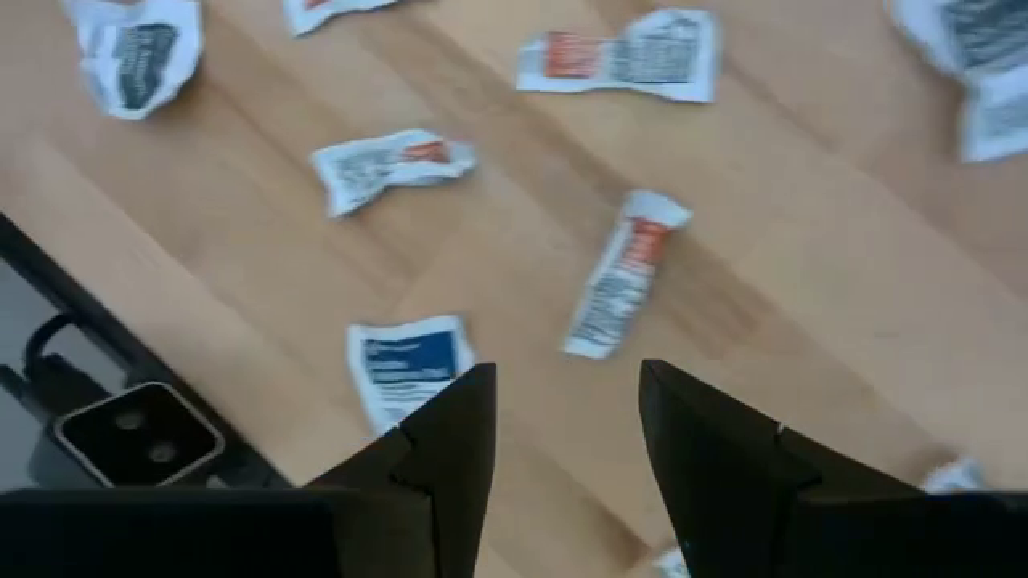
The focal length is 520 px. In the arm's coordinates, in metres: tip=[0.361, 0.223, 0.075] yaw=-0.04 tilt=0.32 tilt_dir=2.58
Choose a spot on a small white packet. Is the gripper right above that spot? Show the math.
Small white packet: pixel (654, 215)
Going straight down, the gripper lands at: (606, 309)
Gap right in the picture ≈ 0.015 m
Gap up in the picture ≈ 0.031 m
Picture right, in the arm's axes = (cos(yaw), sin(yaw)) = (cos(-0.04), sin(-0.04)) = (0.999, -0.040)
Picture up, in the arm's axes = (-sin(yaw), cos(yaw)) = (0.040, 0.999)
Move = gap right × picture right + gap up × picture up = 0.015 × (0.999, -0.040) + 0.031 × (0.040, 0.999) = (0.016, 0.030) m
New position = tip + move = (0.361, 0.223) + (0.016, 0.030) = (0.377, 0.253) m
Distance to move = √(0.016² + 0.030²) = 0.034 m
Lined up (within 0.02 m)? 0.034 ≥ 0.02, so no
